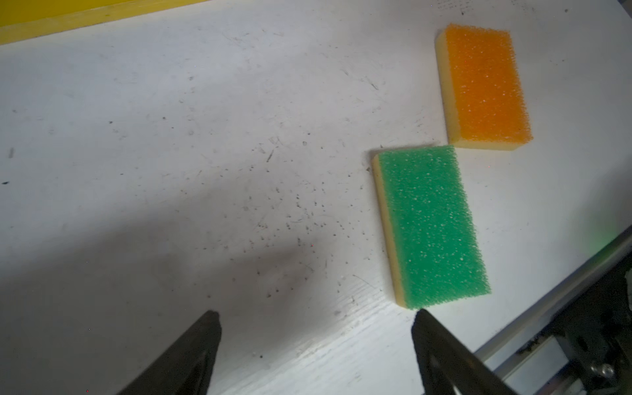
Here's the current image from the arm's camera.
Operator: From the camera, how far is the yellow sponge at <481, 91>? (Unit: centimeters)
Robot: About 20.7 cm
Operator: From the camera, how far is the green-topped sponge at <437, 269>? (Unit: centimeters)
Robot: About 16.6 cm
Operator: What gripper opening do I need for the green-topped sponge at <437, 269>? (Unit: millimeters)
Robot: About 70 mm
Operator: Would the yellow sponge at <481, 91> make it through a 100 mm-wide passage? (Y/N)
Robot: Y
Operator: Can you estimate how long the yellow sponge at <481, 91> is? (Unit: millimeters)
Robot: About 118 mm
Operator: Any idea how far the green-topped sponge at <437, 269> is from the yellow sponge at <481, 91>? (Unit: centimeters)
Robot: About 16.2 cm
